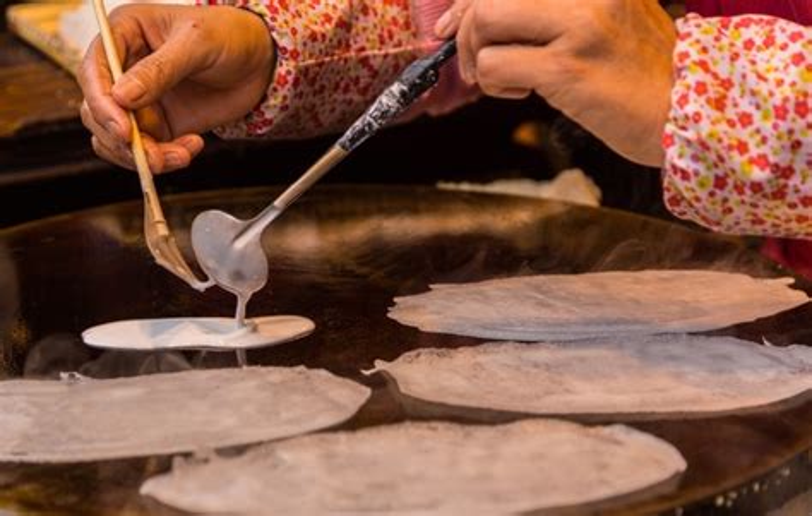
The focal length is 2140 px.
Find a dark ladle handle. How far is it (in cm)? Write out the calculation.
Location: (398, 96)
Endpoints: (341, 148), (456, 42)
Size in pixels = √((456 - 341)² + (148 - 42)²) = 156 px
True size ≈ 8.5 cm
Depth = focal length · true size / size in pixels = 2140 · 8.5 / 156 = 116.6 cm
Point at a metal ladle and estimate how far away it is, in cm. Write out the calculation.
Location: (244, 237)
Endpoints: (209, 275), (453, 42)
Size in pixels = √((453 - 209)² + (275 - 42)²) = 337 px
True size ≈ 18.9 cm
Depth = focal length · true size / size in pixels = 2140 · 18.9 / 337 = 120.0 cm
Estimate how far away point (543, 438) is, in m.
1.029
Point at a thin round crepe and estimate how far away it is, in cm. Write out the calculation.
Location: (423, 472)
Endpoints: (146, 487), (680, 456)
Size in pixels = √((680 - 146)² + (487 - 456)²) = 535 px
True size ≈ 24.9 cm
Depth = focal length · true size / size in pixels = 2140 · 24.9 / 535 = 99.6 cm
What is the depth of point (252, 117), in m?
1.365
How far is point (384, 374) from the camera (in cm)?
110.0
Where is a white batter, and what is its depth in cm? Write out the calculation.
Location: (197, 333)
Endpoints: (83, 336), (312, 330)
Size in pixels = √((312 - 83)² + (336 - 330)²) = 229 px
True size ≈ 12.6 cm
Depth = focal length · true size / size in pixels = 2140 · 12.6 / 229 = 117.7 cm
